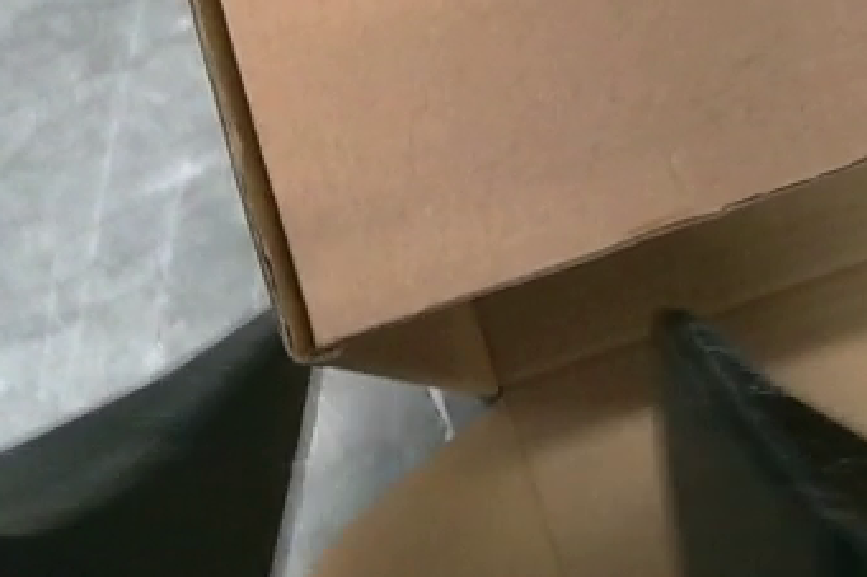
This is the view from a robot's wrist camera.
> What's the sideways correction so the jaws line up with the box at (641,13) in meters? Leave out the unit. Count left as positive.
-0.018
> Find the distance between the box and the camera. In meters, please. Leave out the unit.
0.103
